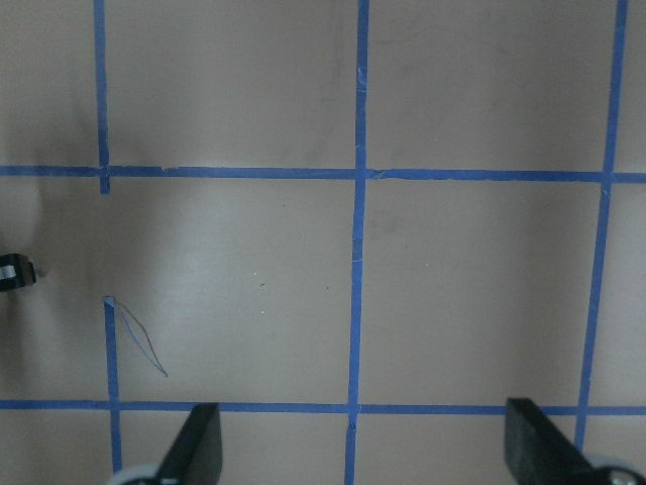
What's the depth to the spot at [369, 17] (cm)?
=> 42.6 cm or so.
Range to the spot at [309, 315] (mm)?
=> Estimated at 469 mm.
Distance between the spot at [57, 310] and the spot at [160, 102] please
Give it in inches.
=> Best guess: 9.1 in.
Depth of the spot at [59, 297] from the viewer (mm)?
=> Roughly 466 mm.
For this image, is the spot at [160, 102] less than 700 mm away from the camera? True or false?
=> true
